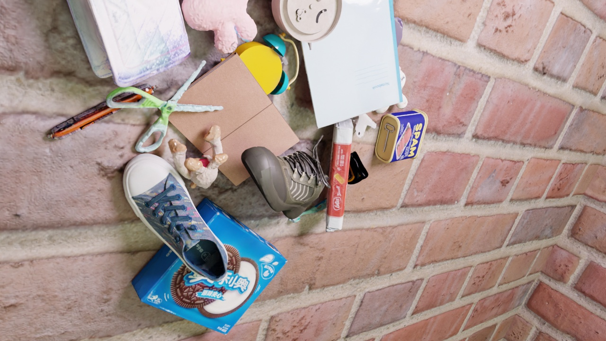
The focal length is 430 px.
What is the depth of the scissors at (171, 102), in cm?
62.0
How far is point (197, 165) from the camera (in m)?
0.651
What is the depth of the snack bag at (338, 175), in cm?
88.0
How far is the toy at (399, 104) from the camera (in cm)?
90.0
